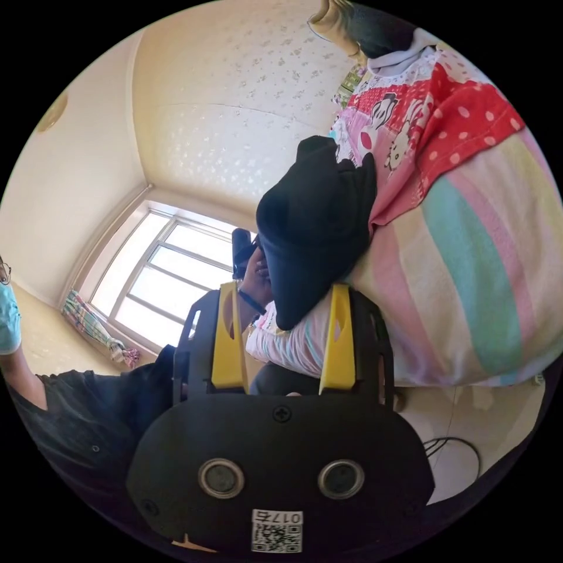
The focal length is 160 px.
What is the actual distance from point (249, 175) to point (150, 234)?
1699mm

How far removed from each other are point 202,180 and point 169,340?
2.034 metres

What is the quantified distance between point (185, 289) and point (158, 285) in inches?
14.81

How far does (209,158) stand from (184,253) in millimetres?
1234

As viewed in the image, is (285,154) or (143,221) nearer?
(285,154)

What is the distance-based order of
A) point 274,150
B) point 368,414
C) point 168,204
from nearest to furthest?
point 368,414
point 274,150
point 168,204

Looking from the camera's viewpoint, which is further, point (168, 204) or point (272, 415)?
point (168, 204)

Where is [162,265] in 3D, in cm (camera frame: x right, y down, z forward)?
(-154.2, -28.3, 179.0)

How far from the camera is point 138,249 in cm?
179.0

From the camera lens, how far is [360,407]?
0.044 meters

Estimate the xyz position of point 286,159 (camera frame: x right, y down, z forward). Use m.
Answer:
(0.051, -1.281, 1.347)

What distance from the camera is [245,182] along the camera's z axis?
67.45 inches

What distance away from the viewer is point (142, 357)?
1205 mm

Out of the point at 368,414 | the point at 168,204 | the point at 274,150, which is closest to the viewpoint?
the point at 368,414

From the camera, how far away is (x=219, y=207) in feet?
6.766

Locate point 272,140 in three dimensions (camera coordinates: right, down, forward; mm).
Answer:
(-86, -1405, 1195)

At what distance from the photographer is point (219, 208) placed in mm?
2059

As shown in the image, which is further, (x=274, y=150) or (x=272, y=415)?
(x=274, y=150)

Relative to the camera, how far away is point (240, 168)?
1549 mm

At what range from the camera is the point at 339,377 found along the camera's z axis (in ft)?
0.199

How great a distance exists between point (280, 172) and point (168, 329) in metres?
2.109

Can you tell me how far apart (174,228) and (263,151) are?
5.483ft

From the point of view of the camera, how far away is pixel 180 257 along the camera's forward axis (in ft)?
6.220
